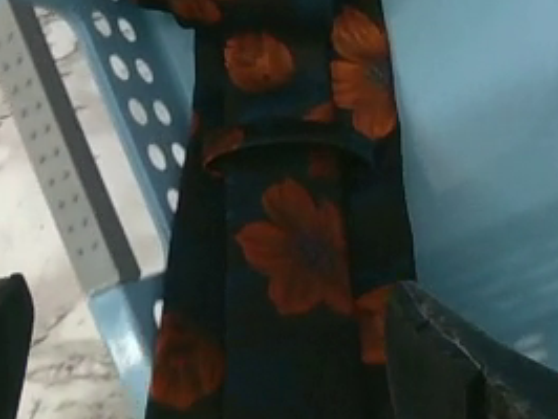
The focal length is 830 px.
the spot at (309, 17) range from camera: 22.7 centimetres
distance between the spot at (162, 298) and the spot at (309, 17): 8.7 centimetres
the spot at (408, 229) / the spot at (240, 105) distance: 5.8 centimetres
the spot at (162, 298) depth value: 21.6 centimetres
